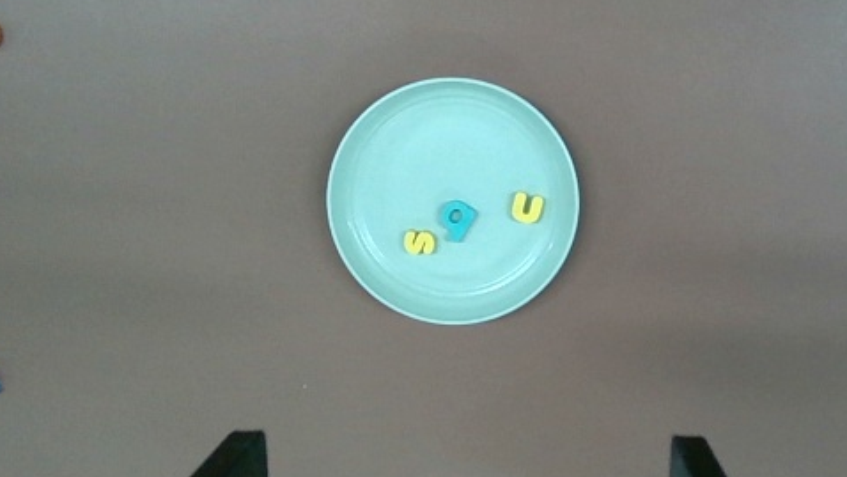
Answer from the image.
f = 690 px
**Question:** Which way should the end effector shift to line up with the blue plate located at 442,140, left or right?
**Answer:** Left

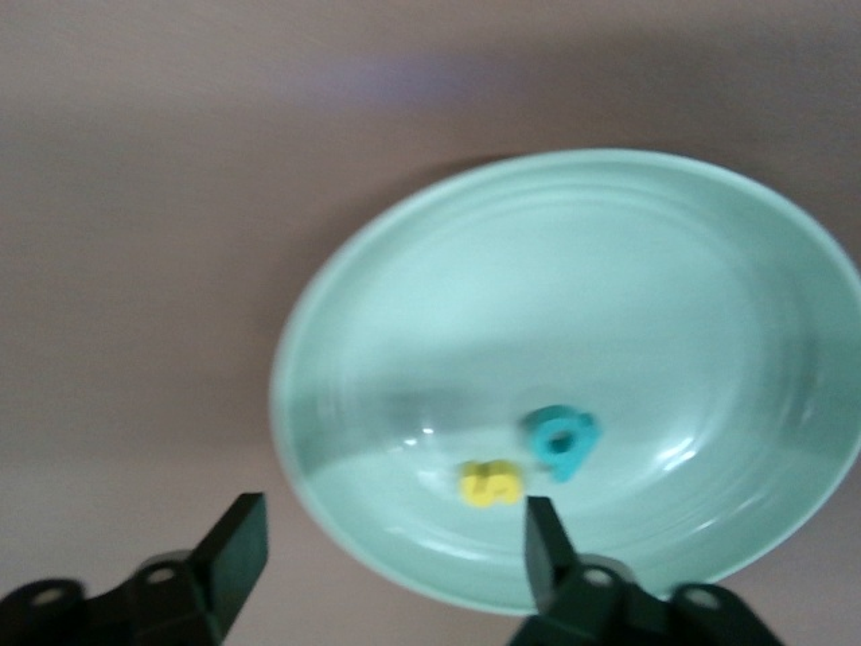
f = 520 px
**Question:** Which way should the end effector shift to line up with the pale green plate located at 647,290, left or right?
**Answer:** Right

